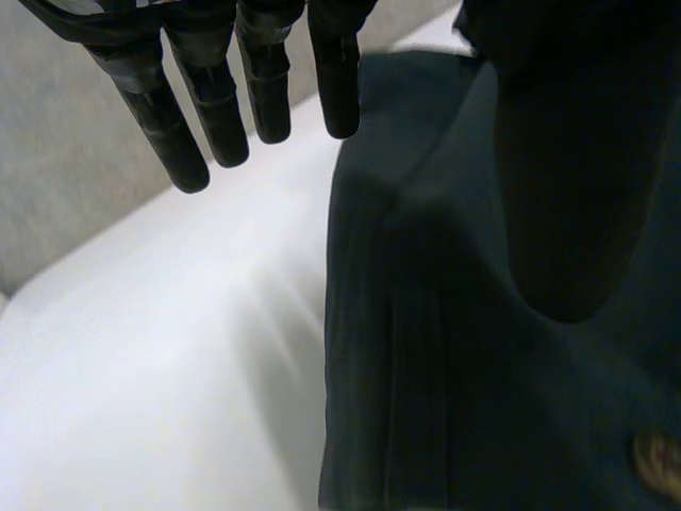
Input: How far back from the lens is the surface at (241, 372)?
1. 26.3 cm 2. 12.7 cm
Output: 1
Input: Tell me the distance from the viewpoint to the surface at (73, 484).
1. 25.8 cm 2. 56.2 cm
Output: 1
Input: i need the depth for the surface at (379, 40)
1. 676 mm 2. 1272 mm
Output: 1
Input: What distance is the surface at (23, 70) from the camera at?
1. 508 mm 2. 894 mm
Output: 1
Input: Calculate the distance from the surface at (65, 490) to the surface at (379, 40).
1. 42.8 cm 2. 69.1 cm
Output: 2
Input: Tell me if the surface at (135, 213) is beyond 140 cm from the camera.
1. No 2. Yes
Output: 1
